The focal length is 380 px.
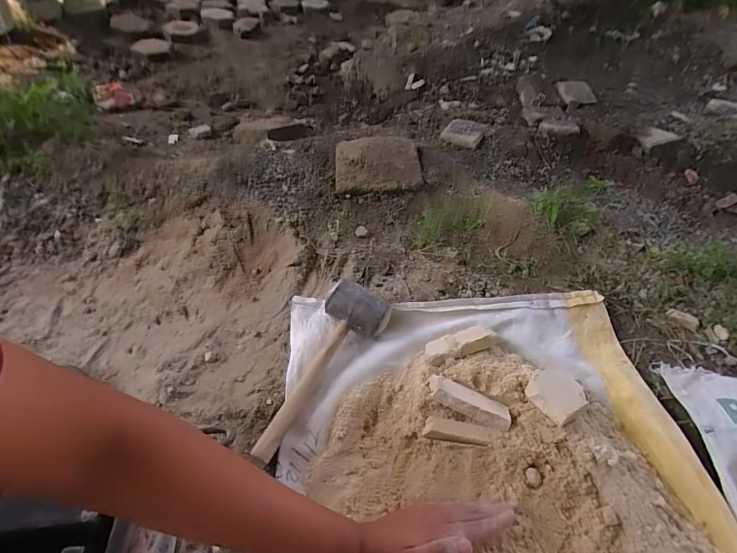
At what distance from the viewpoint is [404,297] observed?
0.698 meters

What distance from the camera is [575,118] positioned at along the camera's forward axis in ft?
3.841

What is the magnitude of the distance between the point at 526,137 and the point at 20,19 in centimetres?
235.1

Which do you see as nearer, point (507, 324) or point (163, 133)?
point (507, 324)

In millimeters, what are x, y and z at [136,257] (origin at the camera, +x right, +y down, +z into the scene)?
(-472, -40, 785)

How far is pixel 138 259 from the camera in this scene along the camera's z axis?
0.780 m

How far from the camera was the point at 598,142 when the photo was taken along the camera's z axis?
42.94 inches

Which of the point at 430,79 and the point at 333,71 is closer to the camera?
the point at 430,79

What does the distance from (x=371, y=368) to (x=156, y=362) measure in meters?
0.348

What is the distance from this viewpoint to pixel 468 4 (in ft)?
6.723

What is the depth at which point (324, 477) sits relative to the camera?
0.488 metres

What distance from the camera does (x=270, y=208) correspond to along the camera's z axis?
2.825 feet

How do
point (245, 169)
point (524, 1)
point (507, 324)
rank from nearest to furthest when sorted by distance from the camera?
1. point (507, 324)
2. point (245, 169)
3. point (524, 1)

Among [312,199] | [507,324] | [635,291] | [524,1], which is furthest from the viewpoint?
[524,1]

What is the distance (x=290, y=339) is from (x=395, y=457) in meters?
0.244

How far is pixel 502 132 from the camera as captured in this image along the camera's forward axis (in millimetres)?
1079

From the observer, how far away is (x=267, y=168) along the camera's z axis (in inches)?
39.01

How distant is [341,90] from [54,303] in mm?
1732

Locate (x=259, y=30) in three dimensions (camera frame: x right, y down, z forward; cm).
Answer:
(-59.9, -135.6, 212.2)

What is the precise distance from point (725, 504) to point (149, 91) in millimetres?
2236

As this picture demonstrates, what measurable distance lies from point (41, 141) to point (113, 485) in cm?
107.1

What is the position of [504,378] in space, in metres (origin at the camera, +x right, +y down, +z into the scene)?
(0.186, 0.139, 0.525)

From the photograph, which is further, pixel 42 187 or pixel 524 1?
pixel 524 1
